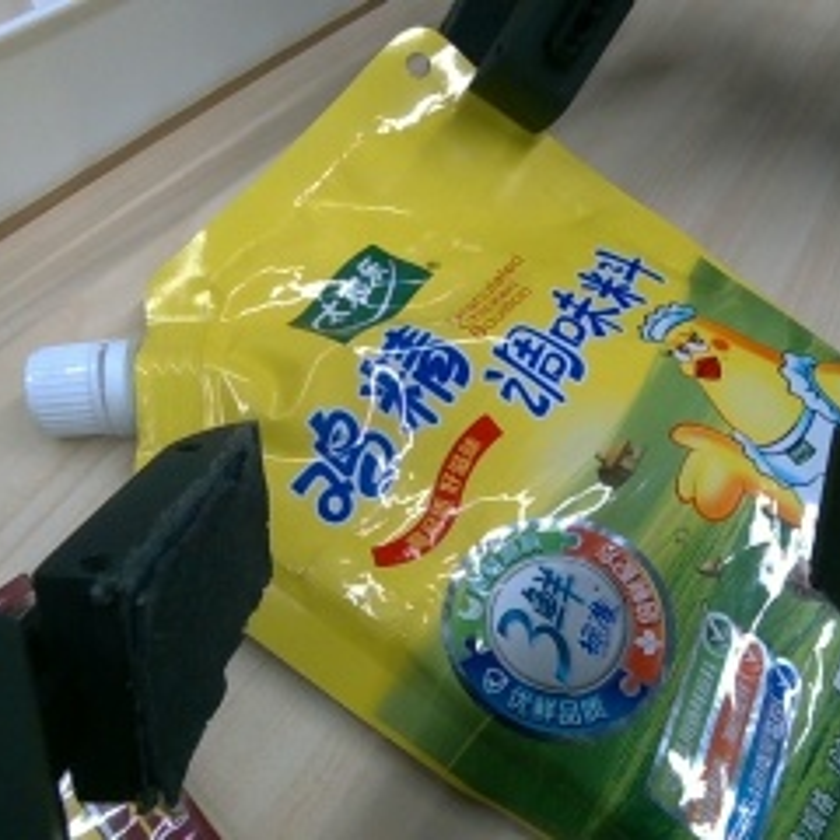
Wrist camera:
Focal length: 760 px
Suppose the picture is shown in a mirror. Does the pouch then appear on the right?
no
To keep a tool well away from the white cap near column 82, row 390, on which side of the pouch should it wait, left or right in the image?
right
